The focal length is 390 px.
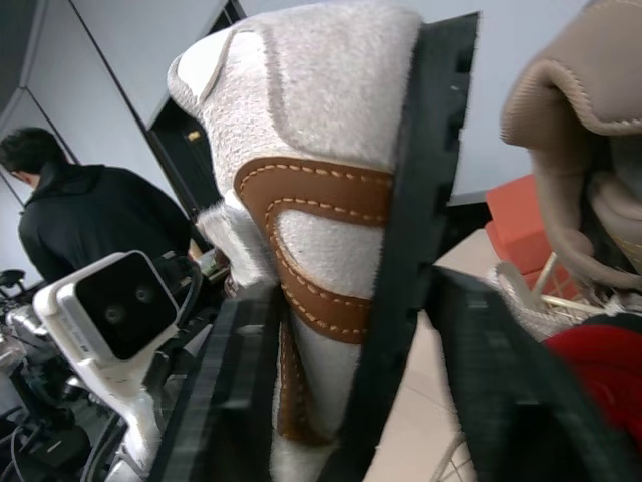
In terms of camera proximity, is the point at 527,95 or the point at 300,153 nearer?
the point at 300,153

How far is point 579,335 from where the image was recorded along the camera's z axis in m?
0.144

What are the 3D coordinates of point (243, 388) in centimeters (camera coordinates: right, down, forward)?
(-1.2, 2.3, 6.2)

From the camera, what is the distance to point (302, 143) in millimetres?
73

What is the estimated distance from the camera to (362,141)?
0.236 ft

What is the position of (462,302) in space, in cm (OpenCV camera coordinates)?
(2.8, 1.1, 7.6)

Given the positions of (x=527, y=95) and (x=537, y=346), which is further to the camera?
(x=527, y=95)

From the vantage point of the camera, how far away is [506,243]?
0.441 meters

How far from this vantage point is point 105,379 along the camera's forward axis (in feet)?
0.565

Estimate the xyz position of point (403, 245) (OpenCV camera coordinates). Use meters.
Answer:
(0.017, 0.000, 0.075)

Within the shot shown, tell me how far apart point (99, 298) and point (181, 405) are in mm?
146

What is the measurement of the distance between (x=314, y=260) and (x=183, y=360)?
12.6 cm

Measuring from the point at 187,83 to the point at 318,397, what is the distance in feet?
0.251

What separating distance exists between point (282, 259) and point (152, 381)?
0.121m

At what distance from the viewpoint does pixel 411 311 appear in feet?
0.250

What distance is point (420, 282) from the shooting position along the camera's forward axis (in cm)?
7.6

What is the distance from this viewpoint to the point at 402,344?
3.07 inches

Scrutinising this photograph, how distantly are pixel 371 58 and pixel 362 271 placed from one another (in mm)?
42

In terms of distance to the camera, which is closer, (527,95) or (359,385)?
(359,385)

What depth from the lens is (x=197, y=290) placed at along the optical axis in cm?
23.7

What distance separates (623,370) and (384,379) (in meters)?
0.097
